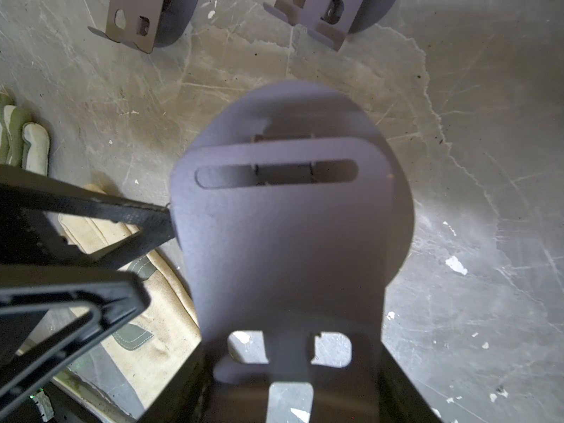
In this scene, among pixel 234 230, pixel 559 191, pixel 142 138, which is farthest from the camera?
pixel 142 138

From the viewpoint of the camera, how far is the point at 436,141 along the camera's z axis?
0.548ft

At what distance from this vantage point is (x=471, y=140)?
6.34 inches

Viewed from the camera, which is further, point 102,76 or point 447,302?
point 102,76

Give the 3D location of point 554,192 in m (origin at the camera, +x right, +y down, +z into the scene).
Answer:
(0.176, -0.011, 0.150)

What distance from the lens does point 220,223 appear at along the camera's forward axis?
0.206 feet

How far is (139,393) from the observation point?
27.1 centimetres

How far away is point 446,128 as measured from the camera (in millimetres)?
165

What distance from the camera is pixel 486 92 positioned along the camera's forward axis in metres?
0.156

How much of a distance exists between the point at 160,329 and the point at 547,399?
0.318m

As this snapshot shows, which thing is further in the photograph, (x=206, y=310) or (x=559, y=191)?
(x=559, y=191)

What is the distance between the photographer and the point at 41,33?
0.270m

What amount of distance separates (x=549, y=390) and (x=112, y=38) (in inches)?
16.92

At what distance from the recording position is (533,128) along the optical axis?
150 millimetres

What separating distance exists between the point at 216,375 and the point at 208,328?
0.014 metres

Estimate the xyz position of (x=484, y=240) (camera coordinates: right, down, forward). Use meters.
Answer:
(0.142, 0.019, 0.164)

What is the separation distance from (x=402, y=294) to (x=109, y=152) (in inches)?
12.20
